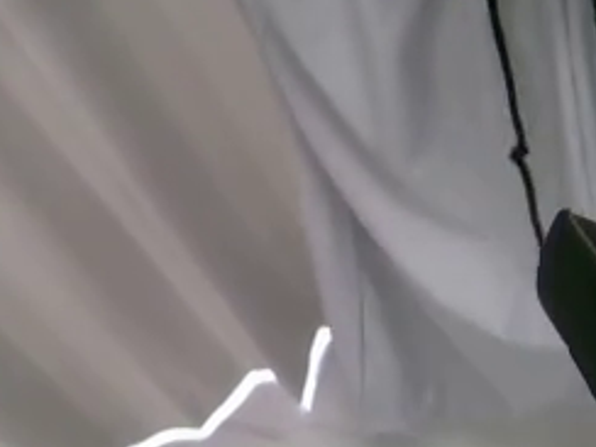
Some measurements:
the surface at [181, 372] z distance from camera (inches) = 51.1
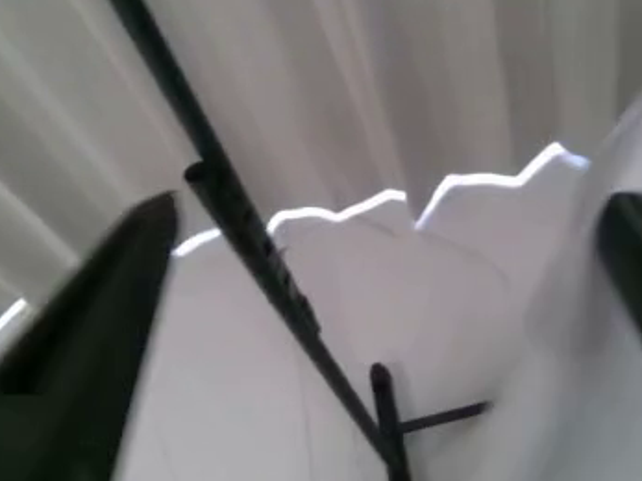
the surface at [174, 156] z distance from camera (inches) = 48.4
